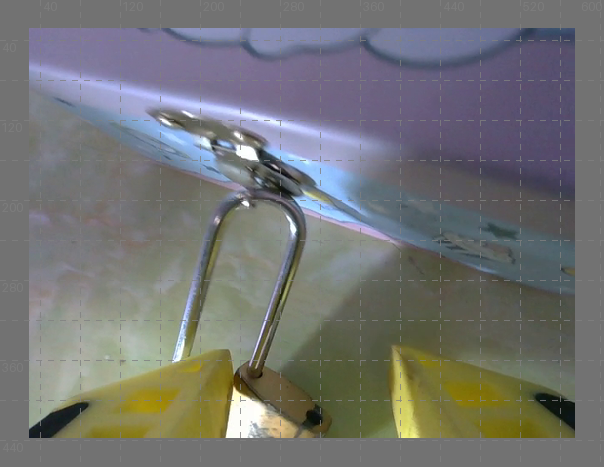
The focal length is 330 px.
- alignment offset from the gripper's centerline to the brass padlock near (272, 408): left 10mm, then down 7mm
